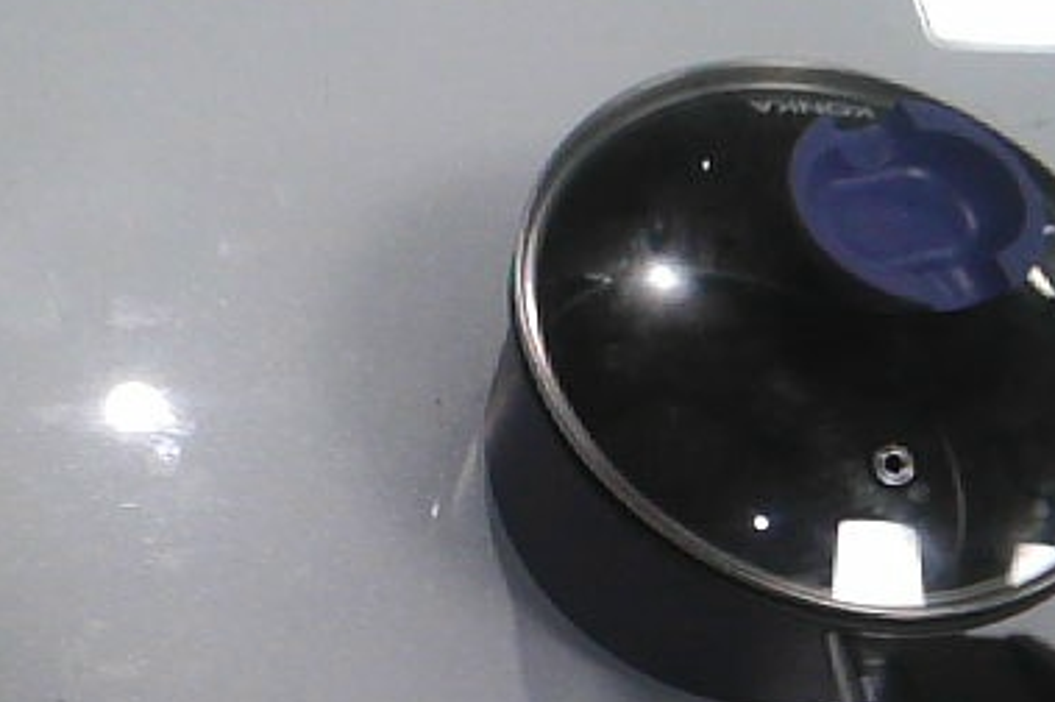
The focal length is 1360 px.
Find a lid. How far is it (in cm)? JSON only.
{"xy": [825, 327], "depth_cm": 34.6}
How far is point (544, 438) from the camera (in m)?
0.349
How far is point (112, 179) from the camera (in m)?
0.468
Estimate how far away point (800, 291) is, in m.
0.352
